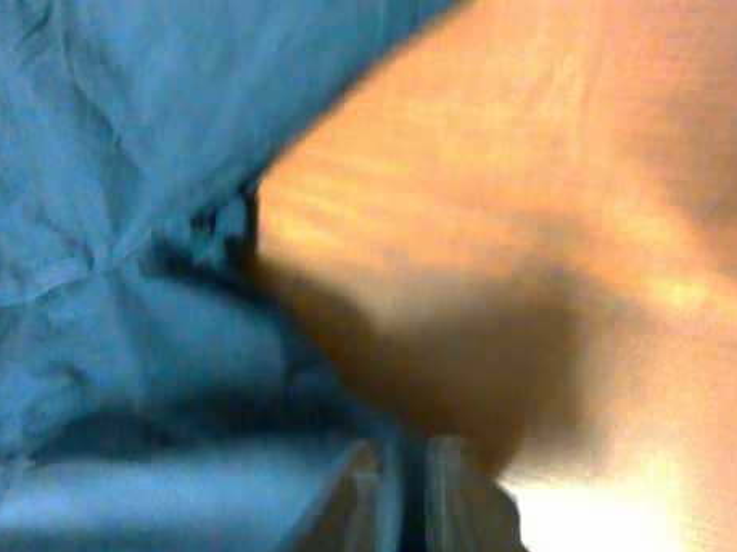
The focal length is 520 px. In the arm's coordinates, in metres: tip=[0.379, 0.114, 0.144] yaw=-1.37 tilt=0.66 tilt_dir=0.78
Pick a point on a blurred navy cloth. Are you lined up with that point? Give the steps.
Blurred navy cloth: pixel (105, 324)
Spot straight below the gripper: (538, 402)
Error right in the picture ≈ -0.258 m
Error up in the picture ≈ 0.036 m
Picture right, in the arm's axes = (cos(yaw), sin(yaw)) = (cos(-1.37), sin(-1.37)) = (0.199, -0.980)
Picture up, in the arm's axes = (-sin(yaw), cos(yaw)) = (0.980, 0.199)
Move = error right × picture right + error up × picture up = -0.258 × (0.199, -0.980) + 0.036 × (0.980, 0.199) = (-0.016, 0.260) m
Goal = tip + move = (0.379, 0.114) + (-0.016, 0.260) = (0.363, 0.374) m
Length of the move = √((-0.016)² + 0.260²) = 0.260 m
Lined up (within 0.02 m)? 0.260 ≥ 0.02, so no
